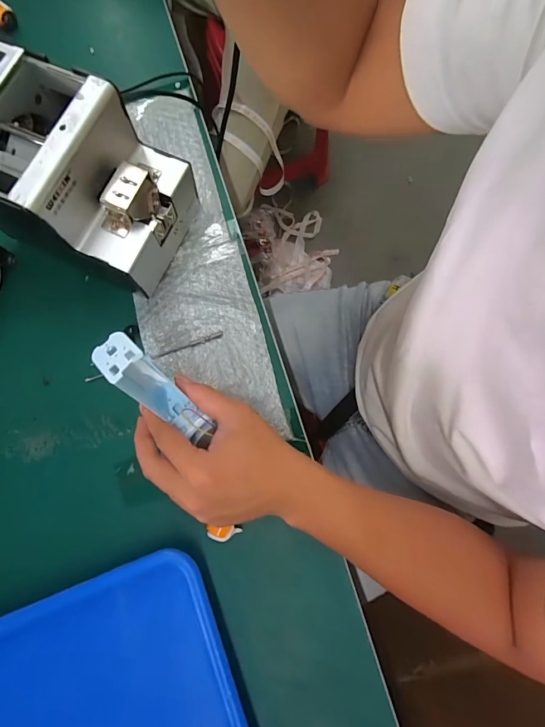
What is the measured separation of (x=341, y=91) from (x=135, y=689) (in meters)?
0.66

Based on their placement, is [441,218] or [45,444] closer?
[45,444]

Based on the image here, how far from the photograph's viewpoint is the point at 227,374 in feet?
1.21

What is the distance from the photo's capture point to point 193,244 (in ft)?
1.27

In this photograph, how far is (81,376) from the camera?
0.36 m

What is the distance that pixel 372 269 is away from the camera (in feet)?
4.60

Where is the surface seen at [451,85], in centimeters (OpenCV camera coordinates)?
(11.1, -17.6, 21.9)

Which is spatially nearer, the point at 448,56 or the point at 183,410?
the point at 448,56

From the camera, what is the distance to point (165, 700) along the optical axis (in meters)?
0.45

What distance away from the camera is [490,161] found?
8.78 inches

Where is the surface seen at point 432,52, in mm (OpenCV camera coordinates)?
(95, -188, 206)

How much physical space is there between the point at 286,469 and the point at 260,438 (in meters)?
0.03

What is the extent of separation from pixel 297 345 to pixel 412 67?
36.2 centimetres

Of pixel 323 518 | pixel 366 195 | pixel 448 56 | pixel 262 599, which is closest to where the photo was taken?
pixel 448 56

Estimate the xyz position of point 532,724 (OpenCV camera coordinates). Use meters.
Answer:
(0.311, 0.433, 0.528)

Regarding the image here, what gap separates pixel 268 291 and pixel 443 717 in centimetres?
93.7

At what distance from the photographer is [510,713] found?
0.54 m

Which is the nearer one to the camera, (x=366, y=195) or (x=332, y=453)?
(x=332, y=453)

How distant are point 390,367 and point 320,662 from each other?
0.27 m

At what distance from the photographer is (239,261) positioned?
0.39m

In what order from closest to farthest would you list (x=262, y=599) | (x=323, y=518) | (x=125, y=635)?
(x=323, y=518)
(x=262, y=599)
(x=125, y=635)

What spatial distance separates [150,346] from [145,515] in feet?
0.53

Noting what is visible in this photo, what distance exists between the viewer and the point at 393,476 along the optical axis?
495 mm
